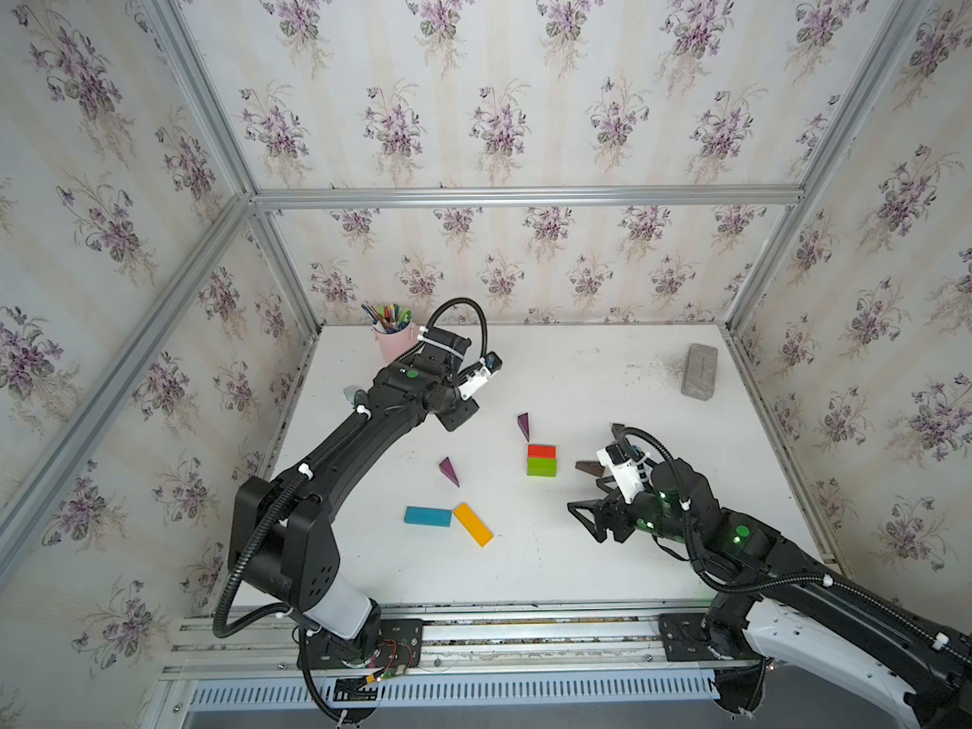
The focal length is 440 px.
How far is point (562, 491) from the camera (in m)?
0.920
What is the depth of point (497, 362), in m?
0.765
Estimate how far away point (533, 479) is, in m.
0.935
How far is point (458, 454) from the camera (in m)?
0.968
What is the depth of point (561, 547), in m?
0.845
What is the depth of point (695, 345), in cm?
115.7
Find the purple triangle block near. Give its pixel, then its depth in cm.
(446, 466), 93.1 cm
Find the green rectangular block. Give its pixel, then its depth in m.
(536, 466), 0.939 m
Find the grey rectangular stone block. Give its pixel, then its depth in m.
(698, 375), 1.085 m
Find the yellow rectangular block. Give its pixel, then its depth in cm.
(474, 525), 88.0 cm
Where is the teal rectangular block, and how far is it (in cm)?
(441, 517), 88.5 cm
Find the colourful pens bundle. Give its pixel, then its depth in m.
(393, 318), 1.091 m
